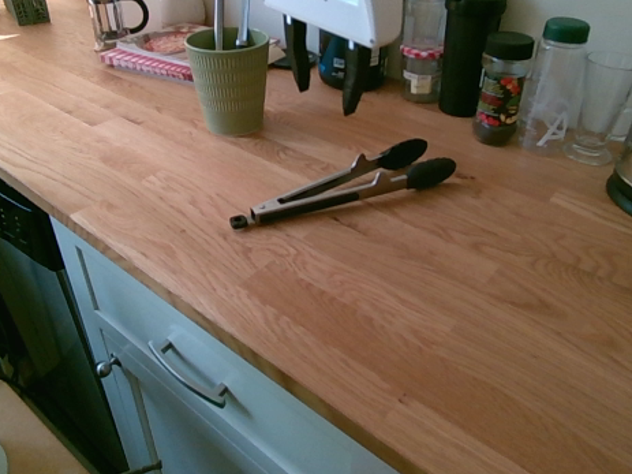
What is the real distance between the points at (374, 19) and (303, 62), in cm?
16.4
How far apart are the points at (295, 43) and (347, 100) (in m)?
0.102
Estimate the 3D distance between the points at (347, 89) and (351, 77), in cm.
1.6
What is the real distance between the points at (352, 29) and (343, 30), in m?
0.016
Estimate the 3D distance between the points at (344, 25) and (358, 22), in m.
0.022
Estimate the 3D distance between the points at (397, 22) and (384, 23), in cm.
2.0
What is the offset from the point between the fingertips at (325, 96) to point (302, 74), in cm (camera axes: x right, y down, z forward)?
-2.9, -2.9, 1.4
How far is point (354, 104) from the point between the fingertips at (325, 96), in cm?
4.8
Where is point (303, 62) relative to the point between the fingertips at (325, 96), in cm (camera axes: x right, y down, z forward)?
-2.7, -4.4, 0.8
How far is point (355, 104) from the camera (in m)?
0.631
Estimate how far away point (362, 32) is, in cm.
54.4
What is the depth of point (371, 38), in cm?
53.9
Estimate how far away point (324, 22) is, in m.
0.586
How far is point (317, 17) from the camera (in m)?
0.591
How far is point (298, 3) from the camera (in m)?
0.608
